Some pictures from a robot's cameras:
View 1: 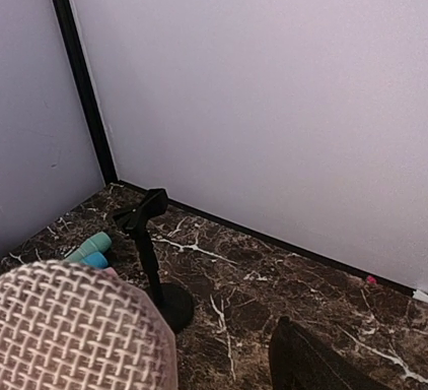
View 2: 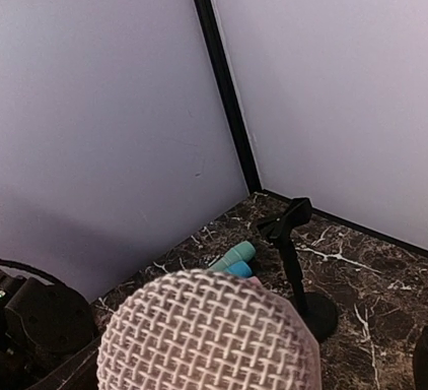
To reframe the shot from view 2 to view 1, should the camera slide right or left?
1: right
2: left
1
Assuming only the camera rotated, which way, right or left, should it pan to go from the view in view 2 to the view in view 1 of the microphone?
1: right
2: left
1
